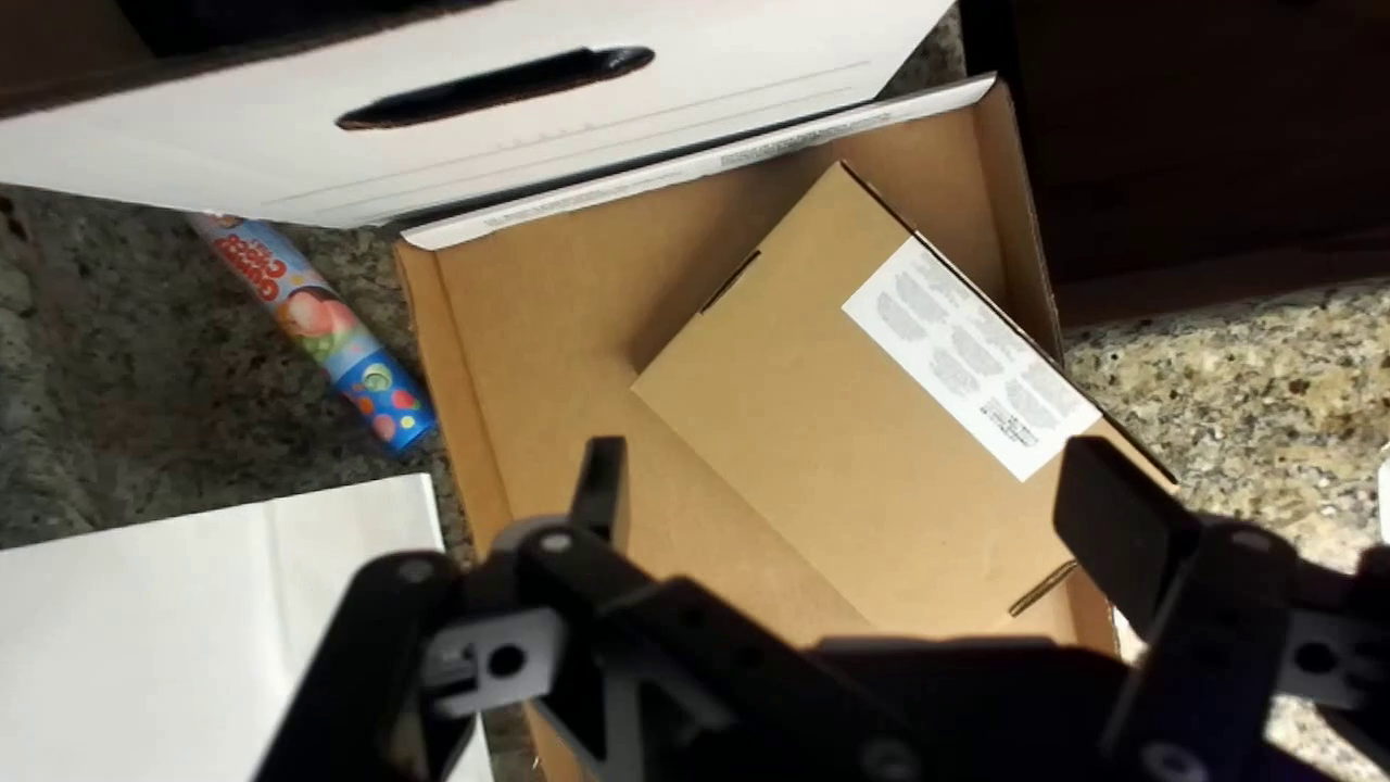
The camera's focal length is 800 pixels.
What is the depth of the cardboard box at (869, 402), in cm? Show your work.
True span ≈ 22.7 cm
Edges: (735, 272), (1054, 582)
Span in pixels = sqrt((1054 - 735)^2 + (582 - 272)^2) = 445 px
Distance from the camera = focal length * true span / span in pixels = 800 * 22.7 / 445 = 40.8 cm
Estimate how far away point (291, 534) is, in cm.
31.4
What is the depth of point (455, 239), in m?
0.44
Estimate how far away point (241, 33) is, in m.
0.27
